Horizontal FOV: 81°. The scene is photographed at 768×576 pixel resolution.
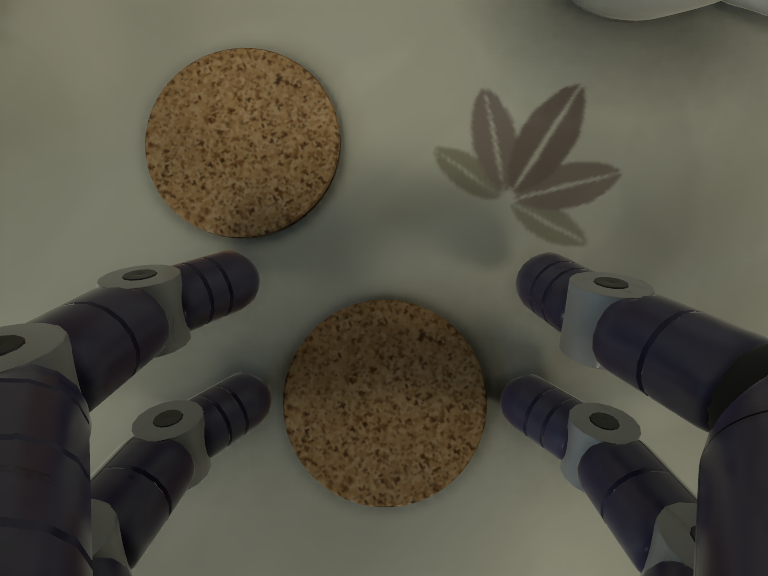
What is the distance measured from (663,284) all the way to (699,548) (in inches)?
7.48

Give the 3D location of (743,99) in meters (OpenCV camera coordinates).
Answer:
(0.190, -0.100, 0.238)

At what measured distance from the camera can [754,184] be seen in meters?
0.234

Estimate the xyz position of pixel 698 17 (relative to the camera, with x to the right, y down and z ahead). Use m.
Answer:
(0.169, -0.145, 0.241)

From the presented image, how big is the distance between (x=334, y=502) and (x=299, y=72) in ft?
0.715

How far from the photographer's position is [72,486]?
0.075m

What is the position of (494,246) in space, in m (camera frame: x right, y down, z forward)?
(0.057, -0.021, 0.231)

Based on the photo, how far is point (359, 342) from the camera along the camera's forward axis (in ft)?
0.727

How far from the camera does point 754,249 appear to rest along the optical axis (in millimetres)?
231

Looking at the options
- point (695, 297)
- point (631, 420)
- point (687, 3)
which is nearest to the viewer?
point (631, 420)

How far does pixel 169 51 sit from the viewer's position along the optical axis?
0.787 ft

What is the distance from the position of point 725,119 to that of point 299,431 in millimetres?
272

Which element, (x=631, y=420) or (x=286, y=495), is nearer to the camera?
(x=631, y=420)

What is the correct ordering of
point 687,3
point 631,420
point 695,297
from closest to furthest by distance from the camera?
point 631,420
point 687,3
point 695,297

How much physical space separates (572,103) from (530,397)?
155mm

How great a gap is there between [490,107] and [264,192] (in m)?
0.126

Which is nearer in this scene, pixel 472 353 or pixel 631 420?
pixel 631 420

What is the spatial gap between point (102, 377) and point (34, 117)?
197 mm

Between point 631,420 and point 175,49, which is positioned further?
point 175,49

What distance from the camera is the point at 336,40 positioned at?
24.0 cm

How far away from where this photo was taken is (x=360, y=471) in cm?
21.7

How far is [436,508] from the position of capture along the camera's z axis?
22.1cm

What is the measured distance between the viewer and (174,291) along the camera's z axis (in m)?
0.153
